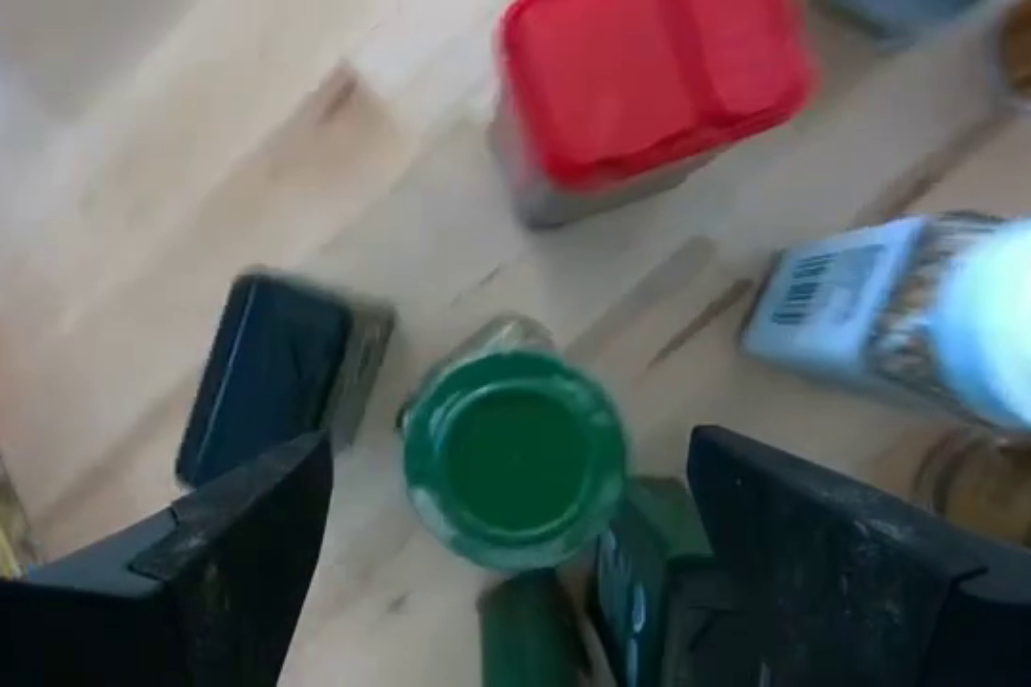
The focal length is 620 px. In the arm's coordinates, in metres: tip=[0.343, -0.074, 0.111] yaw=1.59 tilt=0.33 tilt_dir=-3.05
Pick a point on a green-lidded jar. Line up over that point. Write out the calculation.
Green-lidded jar: at (516, 455)
Spot straight below the gripper: (498, 442)
Gap right in the picture ≈ 0.004 m
Gap up in the picture ≈ -0.002 m
Picture right, in the arm's axes = (cos(yaw), sin(yaw)) = (cos(1.59), sin(1.59)) = (-0.019, 1.000)
Picture up, in the arm's axes = (-sin(yaw), cos(yaw)) = (-1.000, -0.019)
Move = gap right × picture right + gap up × picture up = 0.004 × (-0.019, 1.000) + (-0.002) × (-1.000, -0.019) = (0.002, 0.004) m
Goal = tip + move = (0.343, -0.074) + (0.002, 0.004) = (0.345, -0.070) m
Length of the move = √(0.002² + 0.004²) = 0.004 m
Lined up before moving (within 0.02 m)? 0.004 < 0.02, so yes
